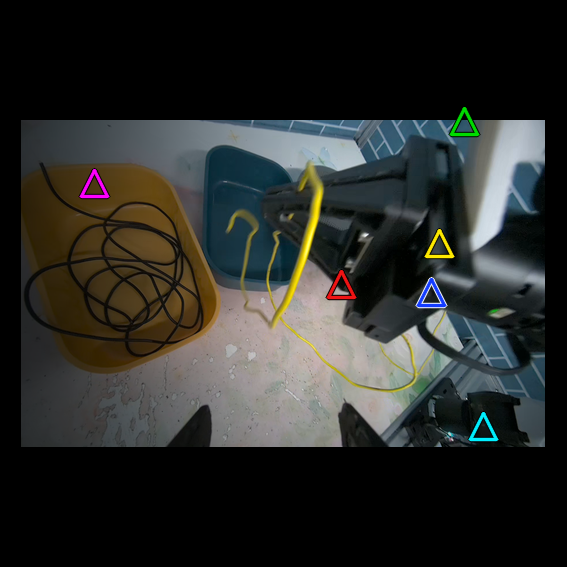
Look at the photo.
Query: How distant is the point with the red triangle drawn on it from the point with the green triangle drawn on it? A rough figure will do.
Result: It comes to 0.70 metres.
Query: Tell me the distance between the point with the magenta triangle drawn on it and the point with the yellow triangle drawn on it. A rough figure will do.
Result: My estimate is 0.38 metres.
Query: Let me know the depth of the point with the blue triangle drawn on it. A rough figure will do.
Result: The camera is 0.08 metres from the point with the blue triangle drawn on it.
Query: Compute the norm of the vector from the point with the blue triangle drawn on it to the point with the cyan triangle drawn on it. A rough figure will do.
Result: Around 0.43 metres.
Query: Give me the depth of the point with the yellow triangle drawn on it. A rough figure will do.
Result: Close to 0.08 metres.
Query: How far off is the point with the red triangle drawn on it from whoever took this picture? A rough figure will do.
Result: Roughly 0.14 metres from the viewpoint.
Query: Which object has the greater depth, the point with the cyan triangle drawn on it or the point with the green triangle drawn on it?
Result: I think the point with the green triangle drawn on it.
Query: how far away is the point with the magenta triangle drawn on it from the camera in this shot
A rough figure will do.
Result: 0.26 metres or so.
